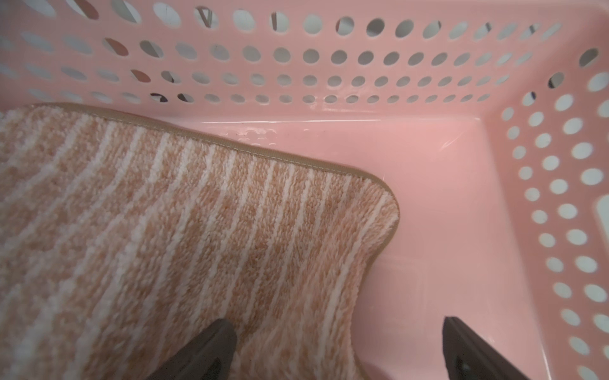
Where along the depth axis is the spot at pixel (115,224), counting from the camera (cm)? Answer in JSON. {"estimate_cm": 10.8}
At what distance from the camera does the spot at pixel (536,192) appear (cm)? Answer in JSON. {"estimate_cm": 14.4}
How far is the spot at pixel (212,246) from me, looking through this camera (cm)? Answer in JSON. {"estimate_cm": 11.8}
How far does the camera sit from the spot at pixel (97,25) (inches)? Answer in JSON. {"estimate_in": 3.5}
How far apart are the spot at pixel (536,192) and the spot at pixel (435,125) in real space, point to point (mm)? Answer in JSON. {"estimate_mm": 78}
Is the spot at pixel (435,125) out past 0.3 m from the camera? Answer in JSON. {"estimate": false}
